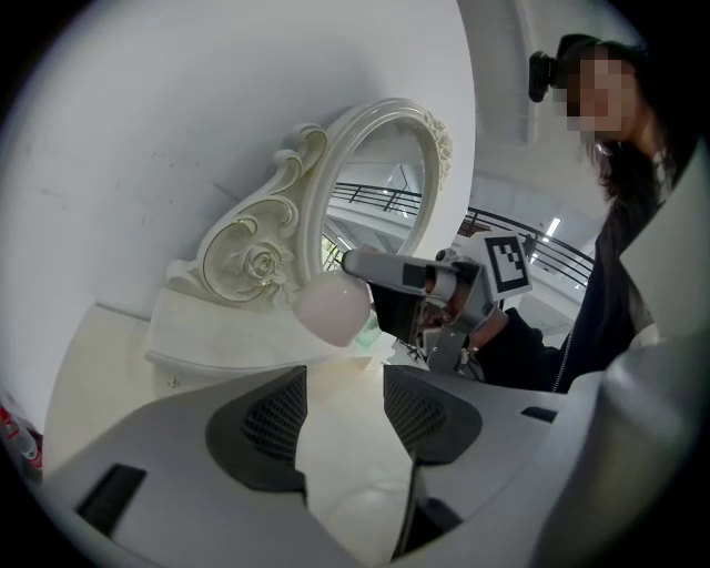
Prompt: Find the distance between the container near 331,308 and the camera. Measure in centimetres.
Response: About 15.2 centimeters.

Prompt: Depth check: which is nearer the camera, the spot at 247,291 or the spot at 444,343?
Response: The spot at 444,343.

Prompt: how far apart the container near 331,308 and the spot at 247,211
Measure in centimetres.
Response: About 18.8 centimeters.

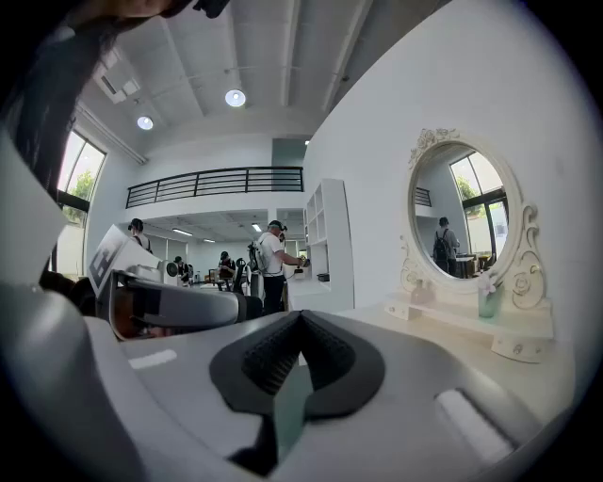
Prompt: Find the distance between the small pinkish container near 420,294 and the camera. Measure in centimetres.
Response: About 48.7 centimeters.

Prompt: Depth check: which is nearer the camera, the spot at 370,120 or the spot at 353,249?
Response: The spot at 370,120.

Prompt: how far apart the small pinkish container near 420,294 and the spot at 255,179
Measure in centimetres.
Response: About 406.8 centimeters.

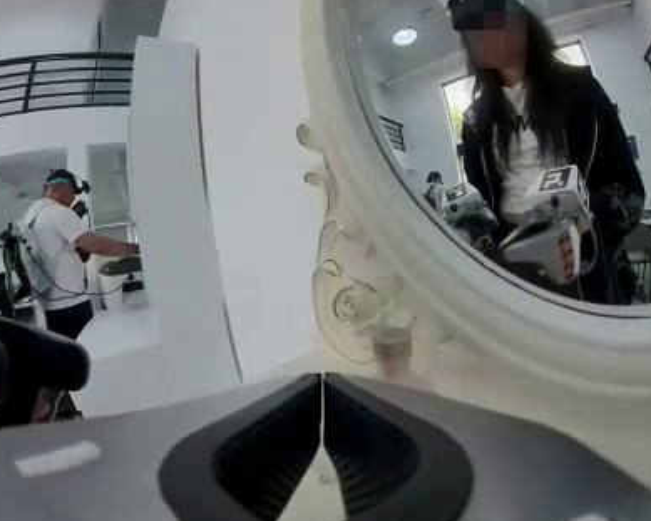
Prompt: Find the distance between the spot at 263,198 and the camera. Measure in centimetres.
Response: About 51.6 centimeters.

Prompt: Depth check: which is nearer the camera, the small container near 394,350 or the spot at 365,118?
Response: The small container near 394,350.

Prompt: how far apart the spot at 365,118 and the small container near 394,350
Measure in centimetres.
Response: About 22.2 centimeters.

